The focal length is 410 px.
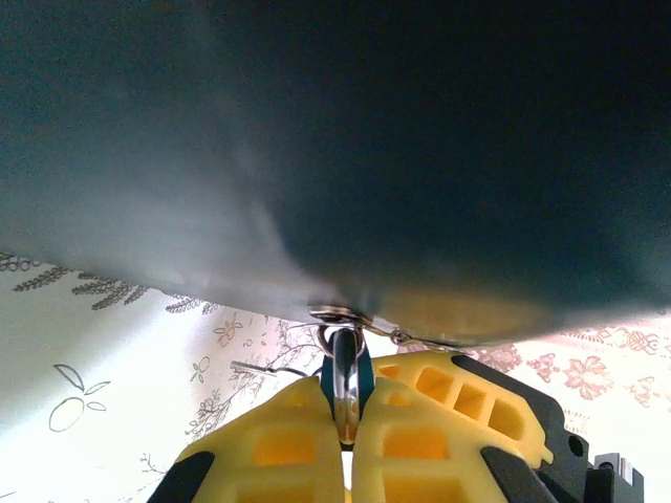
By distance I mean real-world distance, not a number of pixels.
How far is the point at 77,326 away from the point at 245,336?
82mm

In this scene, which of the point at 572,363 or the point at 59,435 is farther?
the point at 572,363

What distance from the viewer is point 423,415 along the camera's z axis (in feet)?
0.240

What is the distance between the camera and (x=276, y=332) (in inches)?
7.76

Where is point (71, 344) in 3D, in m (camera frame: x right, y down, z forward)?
(-0.060, 0.021, 0.091)

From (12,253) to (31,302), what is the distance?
12mm

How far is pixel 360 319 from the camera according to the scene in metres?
0.100

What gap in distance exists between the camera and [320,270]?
75 millimetres

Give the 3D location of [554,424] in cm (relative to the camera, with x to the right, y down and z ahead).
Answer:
(6.8, 5.5, 12.8)

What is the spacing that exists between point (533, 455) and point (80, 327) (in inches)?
4.90

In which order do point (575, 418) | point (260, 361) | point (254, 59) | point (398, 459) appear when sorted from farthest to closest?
point (575, 418) → point (260, 361) → point (398, 459) → point (254, 59)

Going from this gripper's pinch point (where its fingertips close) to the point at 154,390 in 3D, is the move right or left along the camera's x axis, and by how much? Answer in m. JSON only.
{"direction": "left", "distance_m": 0.057}

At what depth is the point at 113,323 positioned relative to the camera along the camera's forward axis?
0.333ft

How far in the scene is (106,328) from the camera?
0.100m

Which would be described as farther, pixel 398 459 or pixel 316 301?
pixel 316 301

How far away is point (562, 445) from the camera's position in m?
0.126

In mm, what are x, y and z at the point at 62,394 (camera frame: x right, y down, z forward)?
(-63, 32, 91)

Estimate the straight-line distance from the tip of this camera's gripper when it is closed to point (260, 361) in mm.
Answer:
101

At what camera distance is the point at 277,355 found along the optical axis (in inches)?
8.03

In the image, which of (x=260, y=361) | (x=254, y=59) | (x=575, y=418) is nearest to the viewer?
(x=254, y=59)

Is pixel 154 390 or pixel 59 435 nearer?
pixel 59 435

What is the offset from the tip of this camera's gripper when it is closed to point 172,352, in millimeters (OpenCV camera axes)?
(-53, -3, 32)

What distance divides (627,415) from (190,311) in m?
0.708

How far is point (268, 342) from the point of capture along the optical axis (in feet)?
0.627

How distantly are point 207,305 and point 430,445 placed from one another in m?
0.092

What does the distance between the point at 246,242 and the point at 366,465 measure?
39mm

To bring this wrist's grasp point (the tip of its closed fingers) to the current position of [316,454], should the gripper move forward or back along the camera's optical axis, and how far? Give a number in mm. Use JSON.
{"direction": "back", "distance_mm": 30}
